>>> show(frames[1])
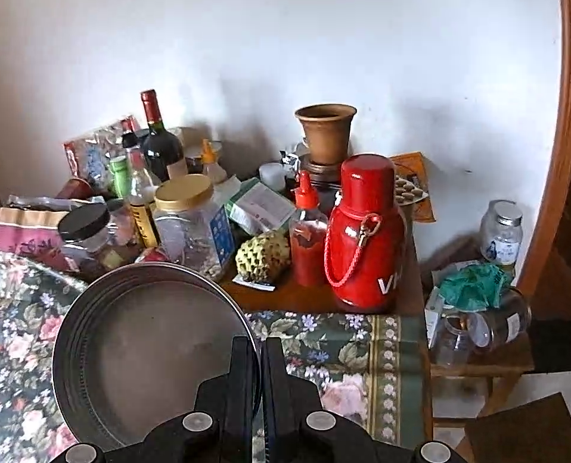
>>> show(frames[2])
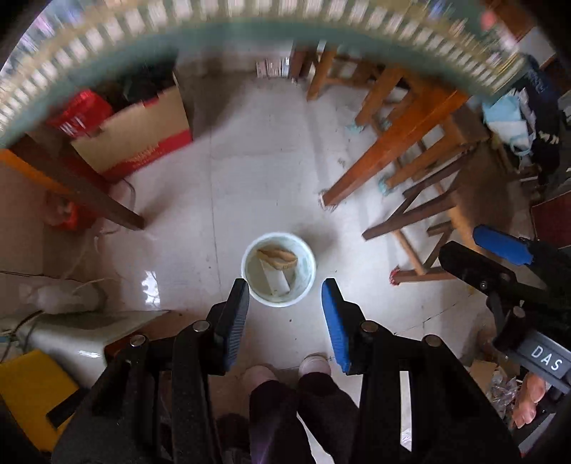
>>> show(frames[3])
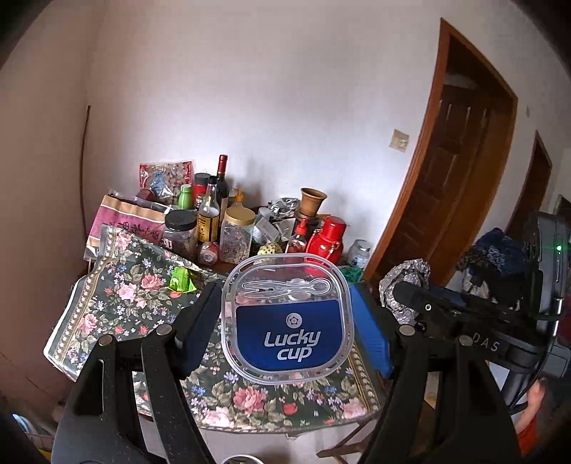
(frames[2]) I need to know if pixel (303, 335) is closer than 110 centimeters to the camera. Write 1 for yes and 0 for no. 1
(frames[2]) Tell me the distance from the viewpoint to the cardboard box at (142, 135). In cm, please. About 52.5 centimeters.
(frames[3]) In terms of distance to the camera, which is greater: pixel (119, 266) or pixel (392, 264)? Pixel (392, 264).
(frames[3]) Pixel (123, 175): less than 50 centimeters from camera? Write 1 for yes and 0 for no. 0
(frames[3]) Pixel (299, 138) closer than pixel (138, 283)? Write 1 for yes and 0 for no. 0
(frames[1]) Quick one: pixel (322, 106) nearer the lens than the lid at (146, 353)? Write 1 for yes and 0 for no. 0
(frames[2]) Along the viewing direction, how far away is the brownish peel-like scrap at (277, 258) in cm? About 63.6 centimeters.
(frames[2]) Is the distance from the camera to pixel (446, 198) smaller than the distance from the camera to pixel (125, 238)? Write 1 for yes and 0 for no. 1
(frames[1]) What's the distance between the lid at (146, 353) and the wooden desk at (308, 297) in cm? About 41.3 centimeters.
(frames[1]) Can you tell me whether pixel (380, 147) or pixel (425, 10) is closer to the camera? Pixel (425, 10).
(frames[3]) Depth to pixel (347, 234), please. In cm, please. About 102.0 centimeters.
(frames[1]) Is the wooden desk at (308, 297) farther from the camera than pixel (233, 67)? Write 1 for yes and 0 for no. 0
